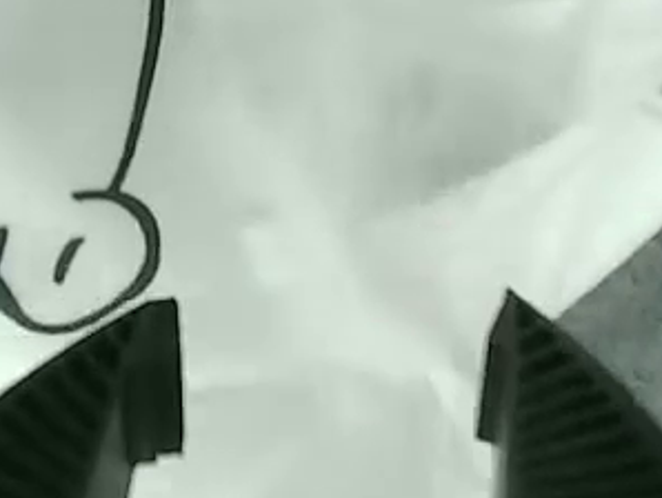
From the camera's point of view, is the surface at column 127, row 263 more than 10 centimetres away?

Yes

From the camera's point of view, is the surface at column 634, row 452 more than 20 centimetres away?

No

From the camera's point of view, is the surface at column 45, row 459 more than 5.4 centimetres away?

Yes

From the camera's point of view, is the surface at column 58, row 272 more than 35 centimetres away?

No

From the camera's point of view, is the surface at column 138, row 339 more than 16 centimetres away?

No

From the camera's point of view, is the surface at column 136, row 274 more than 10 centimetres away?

Yes

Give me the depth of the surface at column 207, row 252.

Approximately 17.3 centimetres

